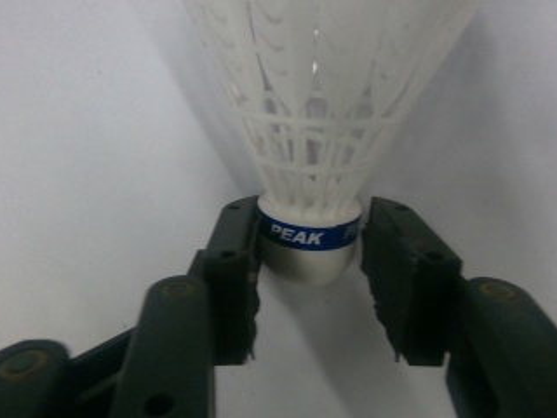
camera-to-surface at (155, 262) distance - 11 cm
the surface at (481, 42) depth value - 10 cm
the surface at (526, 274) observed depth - 12 cm
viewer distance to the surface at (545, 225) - 11 cm
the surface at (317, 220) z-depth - 7 cm
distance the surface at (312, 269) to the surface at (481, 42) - 8 cm
